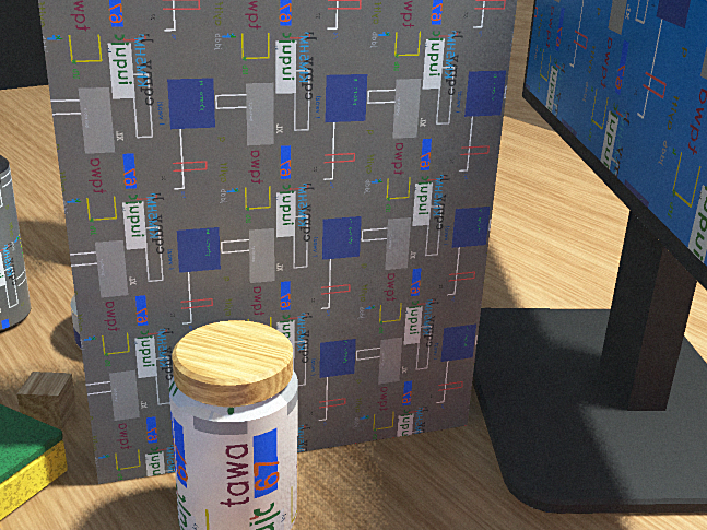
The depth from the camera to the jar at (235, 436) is 36.9 cm.
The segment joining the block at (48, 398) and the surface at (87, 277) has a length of 12.5 cm.
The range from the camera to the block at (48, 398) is 48.5 cm.
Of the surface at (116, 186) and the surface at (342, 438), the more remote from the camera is the surface at (342, 438).
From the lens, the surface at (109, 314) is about 41.0 cm away.
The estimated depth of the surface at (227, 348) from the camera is 38.4 cm.
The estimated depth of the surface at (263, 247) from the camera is 41.8 cm.
